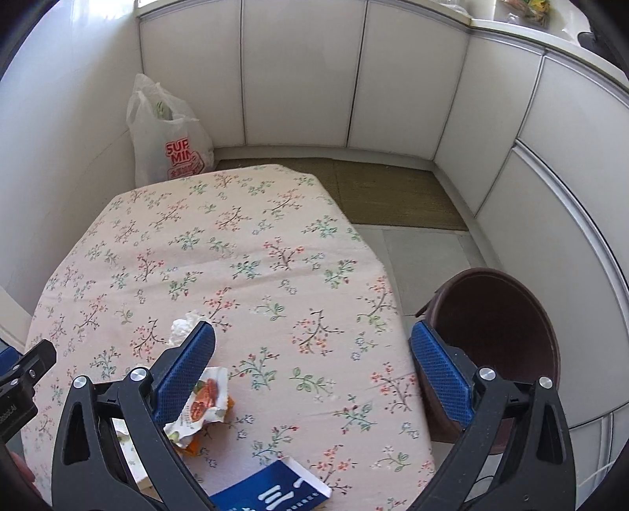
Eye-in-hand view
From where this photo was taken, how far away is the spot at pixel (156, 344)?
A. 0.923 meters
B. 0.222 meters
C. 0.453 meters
B. 0.222 meters
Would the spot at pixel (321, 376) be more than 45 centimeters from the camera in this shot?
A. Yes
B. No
B. No
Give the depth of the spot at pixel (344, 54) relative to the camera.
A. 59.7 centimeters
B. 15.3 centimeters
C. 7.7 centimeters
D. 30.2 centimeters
A. 59.7 centimeters
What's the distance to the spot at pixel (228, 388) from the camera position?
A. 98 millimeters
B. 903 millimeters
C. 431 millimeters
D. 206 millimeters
D. 206 millimeters
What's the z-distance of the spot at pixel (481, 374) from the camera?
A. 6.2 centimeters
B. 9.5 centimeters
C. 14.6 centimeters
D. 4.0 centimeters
A. 6.2 centimeters
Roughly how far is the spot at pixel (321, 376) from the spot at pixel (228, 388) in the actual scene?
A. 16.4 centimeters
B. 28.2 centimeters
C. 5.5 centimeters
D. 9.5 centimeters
D. 9.5 centimeters
